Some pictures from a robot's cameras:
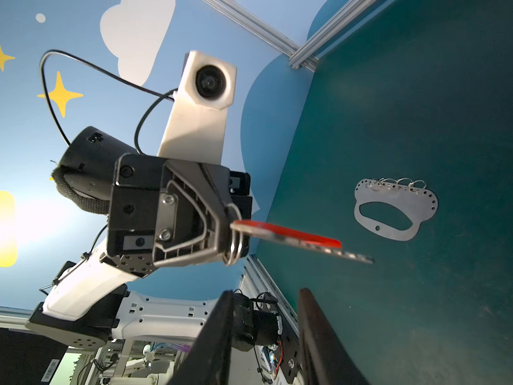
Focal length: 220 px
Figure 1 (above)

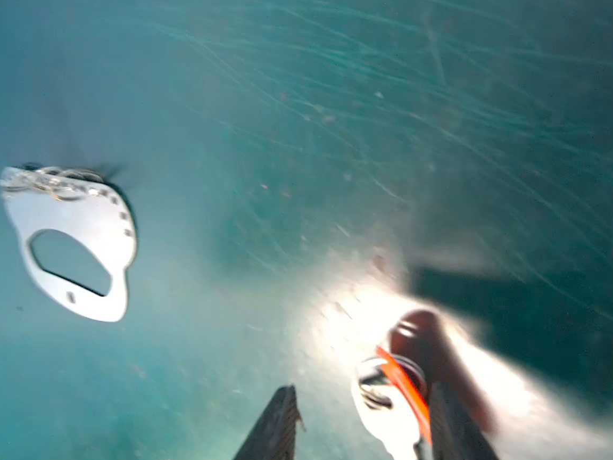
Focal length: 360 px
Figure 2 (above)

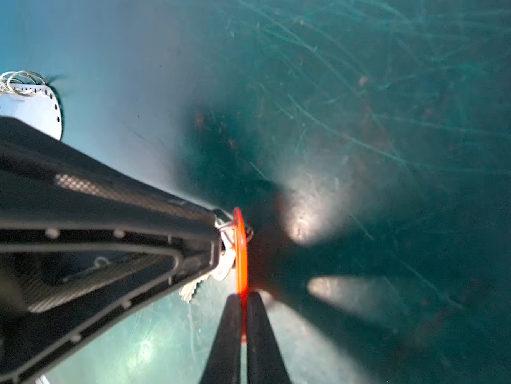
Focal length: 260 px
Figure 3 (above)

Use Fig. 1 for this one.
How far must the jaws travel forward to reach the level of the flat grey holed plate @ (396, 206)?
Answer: Approximately 224 mm
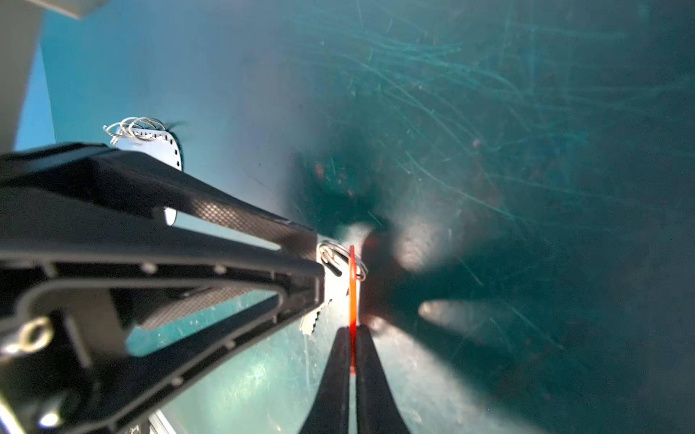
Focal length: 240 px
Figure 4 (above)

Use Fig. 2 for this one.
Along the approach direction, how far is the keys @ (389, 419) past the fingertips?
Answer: Approximately 17 mm
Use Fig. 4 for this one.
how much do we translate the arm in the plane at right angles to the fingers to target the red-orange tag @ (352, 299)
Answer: 2 mm to the right and 14 mm up
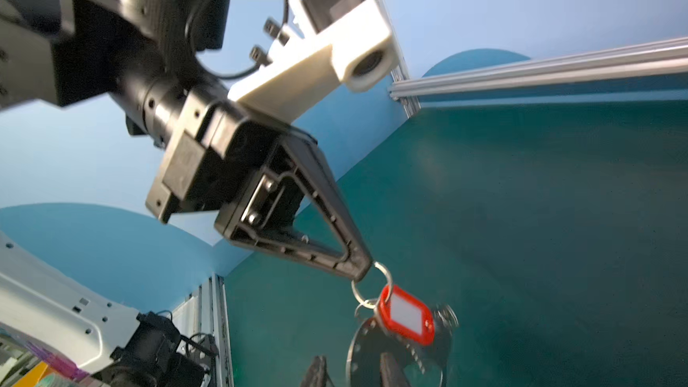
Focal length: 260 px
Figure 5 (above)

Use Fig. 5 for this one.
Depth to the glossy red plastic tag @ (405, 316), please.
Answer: Approximately 146 mm
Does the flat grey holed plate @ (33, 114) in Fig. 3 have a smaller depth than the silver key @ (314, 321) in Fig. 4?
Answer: Nope
